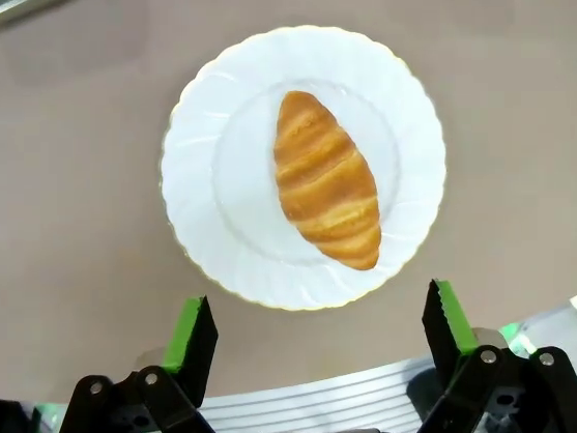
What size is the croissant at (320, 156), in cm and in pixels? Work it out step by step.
Real size: about 12.8 cm
Endpoints: (309, 93), (340, 261)
Size in pixels = sqrt((340 - 309)^2 + (261 - 93)^2) = 171 px
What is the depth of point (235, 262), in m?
0.298
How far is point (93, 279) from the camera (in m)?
0.302
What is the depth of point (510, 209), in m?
0.329
